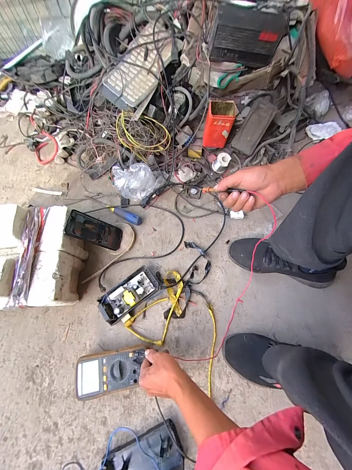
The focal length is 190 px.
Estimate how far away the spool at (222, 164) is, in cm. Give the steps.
Edges: (227, 153), (215, 172)
Physical size parallel to the image plane ≈ 8.5 cm
Size in the image = √((227 − 215)² + (172 − 153)²) = 22 px
Depth = focal length × physical size / size in the image = 190 × 8.5 / 22 = 73.4 cm
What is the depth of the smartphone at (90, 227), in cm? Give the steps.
Edges: (66, 221), (121, 239)
Physical size parallel to the image plane ≈ 17.5 cm
Size in the image = √((121 − 66)² + (239 − 221)²) = 58 px
Depth = focal length × physical size / size in the image = 190 × 17.5 / 58 = 57.3 cm
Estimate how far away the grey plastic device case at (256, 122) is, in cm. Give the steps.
Edges: (270, 97), (239, 152)
Physical size parallel to the image plane ≈ 22.2 cm
Size in the image = √((270 − 239)² + (152 − 97)²) = 63 px
Depth = focal length × physical size / size in the image = 190 × 22.2 / 63 = 67.0 cm
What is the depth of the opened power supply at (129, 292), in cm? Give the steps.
Edges: (102, 315), (154, 275)
Physical size parallel to the image plane ≈ 19.0 cm
Size in the image = √((154 − 102)² + (315 − 275)²) = 66 px
Depth = focal length × physical size / size in the image = 190 × 19.0 / 66 = 54.7 cm
